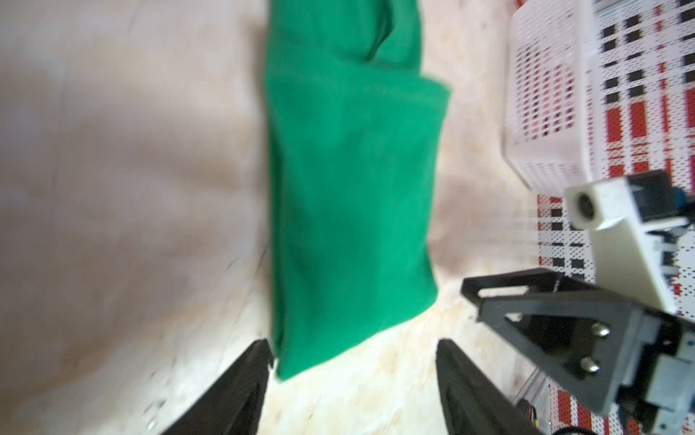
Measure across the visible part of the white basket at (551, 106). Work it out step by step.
Physical span ≈ 11.8 cm
Edge pixels: (508, 95), (590, 99)
Span in pixels = √((590 - 508)² + (99 - 95)²) = 82 px
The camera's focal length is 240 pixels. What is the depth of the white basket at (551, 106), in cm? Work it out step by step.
Depth = focal length × physical span / span in pixels = 240 × 11.8 / 82 = 34.5 cm
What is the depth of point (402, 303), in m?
0.172
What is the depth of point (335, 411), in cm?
16.9
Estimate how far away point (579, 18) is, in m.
0.342
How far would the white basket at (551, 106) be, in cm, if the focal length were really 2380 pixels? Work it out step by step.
Depth = focal length × physical span / span in pixels = 2380 × 11.8 / 82 = 342.5 cm
